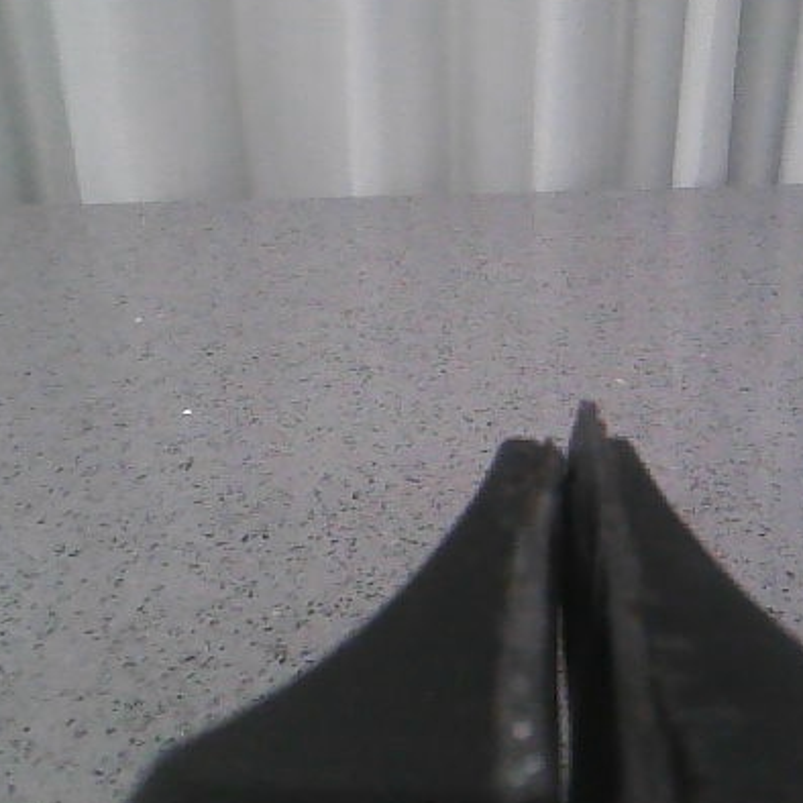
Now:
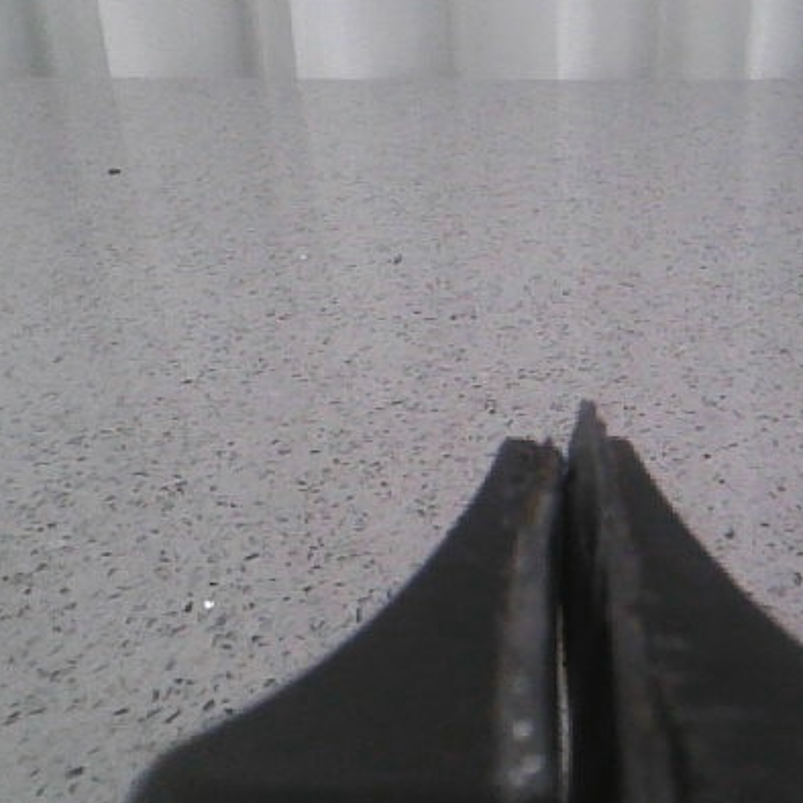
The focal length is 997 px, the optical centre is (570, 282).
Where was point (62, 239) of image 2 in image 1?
out of view
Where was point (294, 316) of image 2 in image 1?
[85, 551]
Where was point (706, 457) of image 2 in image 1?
hidden
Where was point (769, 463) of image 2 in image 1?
hidden
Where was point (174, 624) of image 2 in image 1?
out of view
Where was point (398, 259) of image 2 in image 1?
[190, 463]
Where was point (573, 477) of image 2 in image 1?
on the gripper
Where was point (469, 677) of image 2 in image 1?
on the gripper
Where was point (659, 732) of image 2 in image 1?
on the gripper
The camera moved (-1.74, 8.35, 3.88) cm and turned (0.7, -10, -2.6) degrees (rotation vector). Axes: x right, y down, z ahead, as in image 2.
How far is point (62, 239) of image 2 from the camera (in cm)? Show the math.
Match in image 1: out of view, so can't triangulate
Depth ≈ 42.2 cm
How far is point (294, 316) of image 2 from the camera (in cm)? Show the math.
Match in image 1: (85, 551)
Lens distortion: small
With the camera's turn undone = (85, 551) rotated by (-0.7, 10, 2.6) degrees = (273, 529)
Shift in y = 529 - 316 = 213 px
Pixels from centre = 529 - 282 = 247 px
Depth = (focal length * move down - pixels from centre * move ahead) / shift = (997 * 8.35 - 247 * 3.88) / 213 = (8324.95 - 958.36) / 213 = 7366.59 / 213 = 34.6 cm
